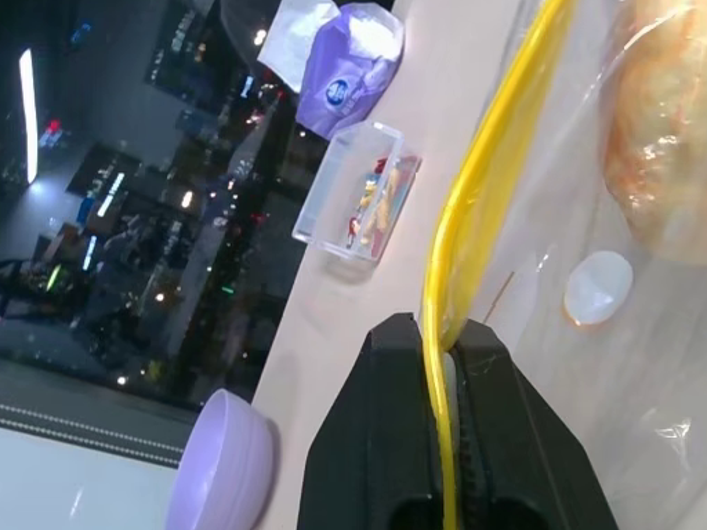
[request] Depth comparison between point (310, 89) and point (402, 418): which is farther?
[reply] Point (310, 89).
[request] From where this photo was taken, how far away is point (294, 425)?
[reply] 395 millimeters.
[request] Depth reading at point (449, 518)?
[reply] 63 millimeters.
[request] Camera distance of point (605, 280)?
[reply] 177 millimeters.
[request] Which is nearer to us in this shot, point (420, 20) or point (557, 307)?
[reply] Point (557, 307).
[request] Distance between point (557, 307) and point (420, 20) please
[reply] 392 millimeters.
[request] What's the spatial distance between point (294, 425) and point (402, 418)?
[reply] 349 millimeters.
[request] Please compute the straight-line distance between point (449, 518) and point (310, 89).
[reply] 527 millimeters.
